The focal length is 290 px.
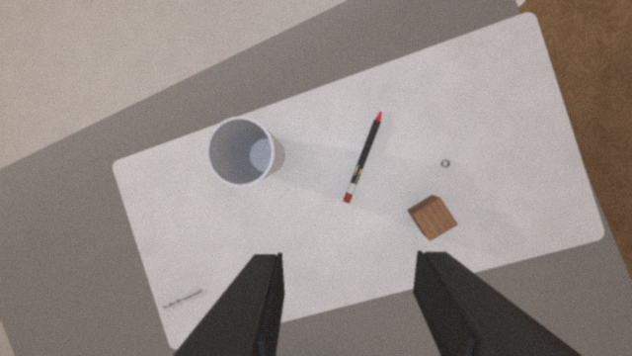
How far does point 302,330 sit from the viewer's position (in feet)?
1.286

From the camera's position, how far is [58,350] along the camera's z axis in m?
0.439

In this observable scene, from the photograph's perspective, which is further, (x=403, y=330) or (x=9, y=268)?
(x=9, y=268)

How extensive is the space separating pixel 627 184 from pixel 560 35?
1.156 feet

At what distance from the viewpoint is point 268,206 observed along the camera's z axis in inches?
15.34

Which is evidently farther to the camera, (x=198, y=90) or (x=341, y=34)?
(x=198, y=90)

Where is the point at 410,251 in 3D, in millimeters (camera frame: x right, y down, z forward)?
(120, 94, 370)

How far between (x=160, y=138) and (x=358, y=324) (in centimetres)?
37.1

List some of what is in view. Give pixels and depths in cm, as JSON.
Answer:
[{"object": "pen", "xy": [362, 158], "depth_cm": 36.3}, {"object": "cup", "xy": [243, 151], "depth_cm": 36.7}, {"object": "block", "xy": [432, 217], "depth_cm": 33.0}]

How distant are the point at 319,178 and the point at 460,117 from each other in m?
0.191

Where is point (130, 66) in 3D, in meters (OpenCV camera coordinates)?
(-0.733, -0.440, 1.145)

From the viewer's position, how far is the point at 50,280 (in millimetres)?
435

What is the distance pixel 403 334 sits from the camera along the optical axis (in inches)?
14.81

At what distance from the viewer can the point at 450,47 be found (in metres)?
0.354

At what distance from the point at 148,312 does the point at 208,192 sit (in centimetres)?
20.0

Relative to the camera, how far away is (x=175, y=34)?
1118mm

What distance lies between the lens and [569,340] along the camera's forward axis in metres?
0.353

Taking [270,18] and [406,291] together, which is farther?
[270,18]
